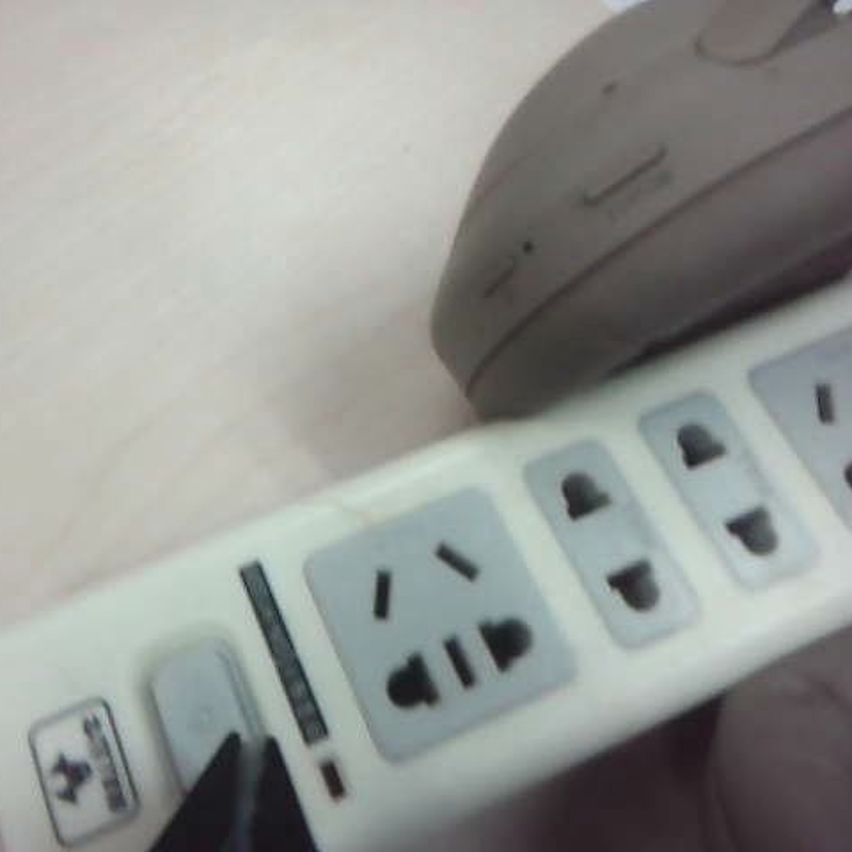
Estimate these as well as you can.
Query: If someone behind the camera can't find the button @ (x=201, y=696), should I say check to the left or right of the off-white power strip @ (x=465, y=620)?
Result: Left
Query: To widen the gap between the off-white power strip @ (x=465, y=620) and the button @ (x=201, y=696) by moving only the button @ (x=201, y=696), should it be shoved right or left in the image?
Result: Left
